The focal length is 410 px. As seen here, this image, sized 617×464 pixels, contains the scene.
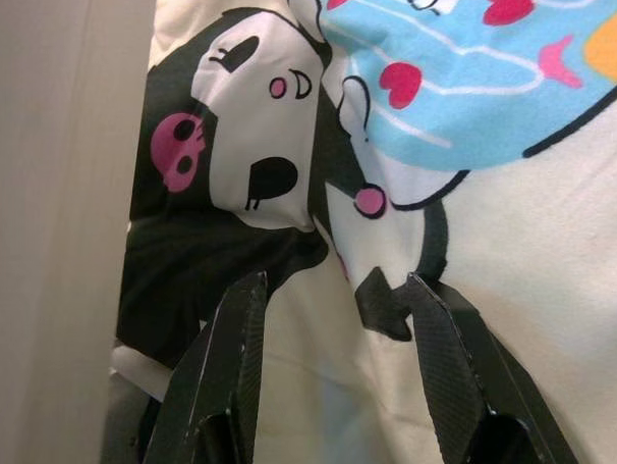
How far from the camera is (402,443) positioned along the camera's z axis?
0.369 feet

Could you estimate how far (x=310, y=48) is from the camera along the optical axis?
0.522 feet

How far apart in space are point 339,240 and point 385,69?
54 mm

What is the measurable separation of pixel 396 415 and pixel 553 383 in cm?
4.2

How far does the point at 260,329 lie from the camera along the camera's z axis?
0.321ft

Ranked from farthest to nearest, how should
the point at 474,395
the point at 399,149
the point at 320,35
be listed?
the point at 320,35, the point at 399,149, the point at 474,395

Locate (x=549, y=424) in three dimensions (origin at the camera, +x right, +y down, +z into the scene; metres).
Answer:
(0.039, 0.031, 0.067)

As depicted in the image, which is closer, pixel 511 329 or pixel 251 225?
pixel 511 329

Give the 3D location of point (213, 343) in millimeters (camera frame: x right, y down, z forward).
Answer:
(-18, 21, 79)

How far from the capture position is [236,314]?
8.6 cm

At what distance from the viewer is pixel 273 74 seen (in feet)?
0.527

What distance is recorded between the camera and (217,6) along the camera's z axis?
192 mm

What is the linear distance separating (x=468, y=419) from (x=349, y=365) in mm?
62

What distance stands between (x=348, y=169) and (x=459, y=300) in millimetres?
56

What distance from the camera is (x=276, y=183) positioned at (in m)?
0.157

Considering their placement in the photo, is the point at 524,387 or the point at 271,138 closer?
the point at 524,387

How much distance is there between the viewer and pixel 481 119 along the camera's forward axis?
106mm

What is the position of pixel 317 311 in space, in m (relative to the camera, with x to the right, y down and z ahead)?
(0.003, 0.027, 0.140)

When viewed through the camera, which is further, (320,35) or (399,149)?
(320,35)

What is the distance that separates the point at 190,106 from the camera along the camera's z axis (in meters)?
0.172

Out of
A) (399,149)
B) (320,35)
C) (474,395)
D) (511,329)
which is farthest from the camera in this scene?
(320,35)

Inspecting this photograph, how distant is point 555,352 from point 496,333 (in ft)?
0.040
